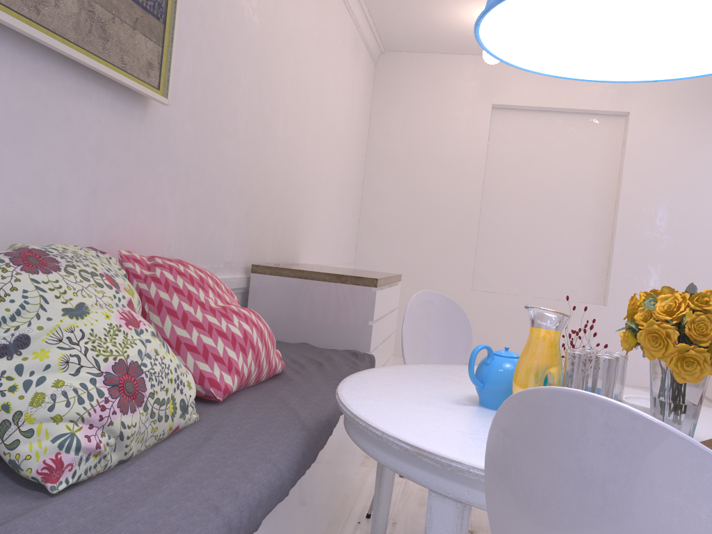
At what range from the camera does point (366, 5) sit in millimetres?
4967

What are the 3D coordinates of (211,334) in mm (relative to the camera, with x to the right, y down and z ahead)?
(-432, 201, 1847)

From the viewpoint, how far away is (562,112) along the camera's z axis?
5.85 metres

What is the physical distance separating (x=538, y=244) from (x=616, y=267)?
28.4 inches

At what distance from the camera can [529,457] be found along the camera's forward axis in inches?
30.5

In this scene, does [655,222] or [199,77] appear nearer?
[199,77]

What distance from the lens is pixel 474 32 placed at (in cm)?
118

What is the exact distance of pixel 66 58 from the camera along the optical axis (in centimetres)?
168

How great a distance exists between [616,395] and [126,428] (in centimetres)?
100

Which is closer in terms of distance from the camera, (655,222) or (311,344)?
(311,344)

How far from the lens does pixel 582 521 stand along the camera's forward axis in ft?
2.27

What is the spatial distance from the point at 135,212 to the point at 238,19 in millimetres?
1147

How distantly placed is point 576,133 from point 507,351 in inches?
192

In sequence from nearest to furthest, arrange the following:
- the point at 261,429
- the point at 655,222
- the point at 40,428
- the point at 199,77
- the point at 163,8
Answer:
the point at 40,428 → the point at 261,429 → the point at 163,8 → the point at 199,77 → the point at 655,222

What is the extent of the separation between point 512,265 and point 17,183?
4992 mm

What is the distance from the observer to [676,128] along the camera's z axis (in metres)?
5.54

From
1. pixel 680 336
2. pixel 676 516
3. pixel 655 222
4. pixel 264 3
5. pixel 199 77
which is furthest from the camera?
pixel 655 222

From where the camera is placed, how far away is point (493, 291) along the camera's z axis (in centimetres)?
599

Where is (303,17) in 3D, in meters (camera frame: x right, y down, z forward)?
(-0.31, -1.48, 3.66)

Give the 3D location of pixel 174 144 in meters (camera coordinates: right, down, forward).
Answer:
(-0.68, -0.46, 2.31)

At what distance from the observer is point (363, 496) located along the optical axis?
246 cm

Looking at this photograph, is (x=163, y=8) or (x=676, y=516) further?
(x=163, y=8)

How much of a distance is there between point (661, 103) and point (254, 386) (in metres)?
5.03
